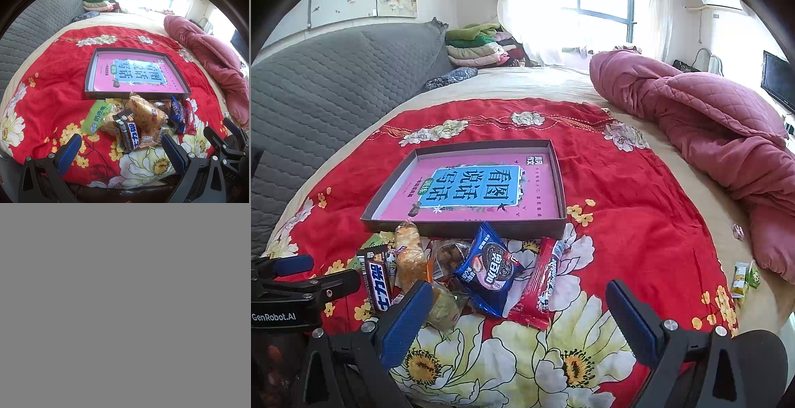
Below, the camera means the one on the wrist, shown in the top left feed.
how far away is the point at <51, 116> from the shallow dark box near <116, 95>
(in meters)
0.169 m
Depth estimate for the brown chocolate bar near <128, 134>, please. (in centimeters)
15.6 cm
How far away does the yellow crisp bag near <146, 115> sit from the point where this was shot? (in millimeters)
167 mm
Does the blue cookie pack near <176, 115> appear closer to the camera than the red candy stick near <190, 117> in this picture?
Yes
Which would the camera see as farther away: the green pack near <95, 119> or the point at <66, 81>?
The point at <66, 81>
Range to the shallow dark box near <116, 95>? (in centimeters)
21.6 cm
